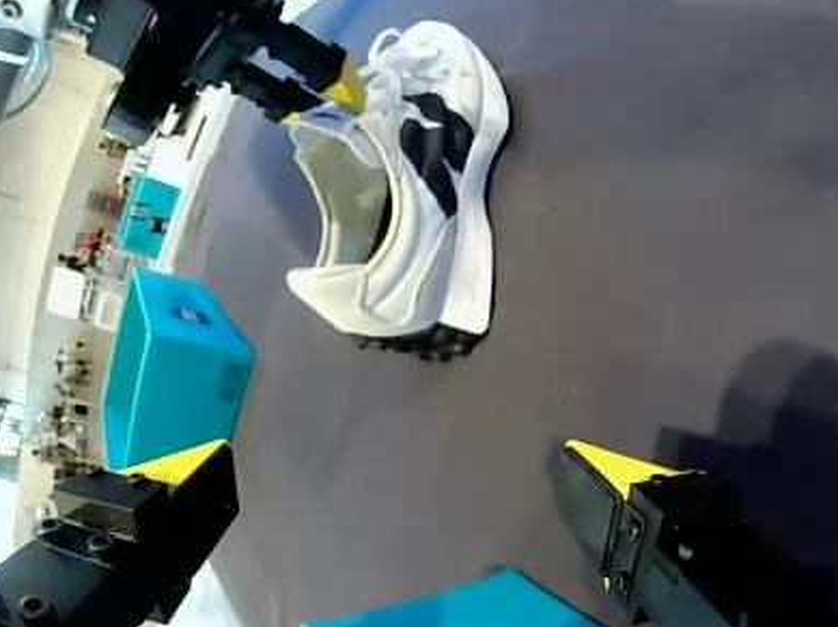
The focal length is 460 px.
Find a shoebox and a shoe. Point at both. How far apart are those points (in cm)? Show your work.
Shoebox: pixel (179, 369), depth: about 48.9 cm
Shoe: pixel (399, 276), depth: about 27.1 cm
Offset in the image plane: about 28.1 cm
Depth offset = 48.9 - 27.1 = 21.8 cm
Total distance = sqrt(offset in the image plane^2 + depth offset^2) = sqrt(28.1^2 + 21.8^2) = 35.6 cm
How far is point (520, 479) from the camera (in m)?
0.243
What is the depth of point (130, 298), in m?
0.755
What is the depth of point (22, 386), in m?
5.885
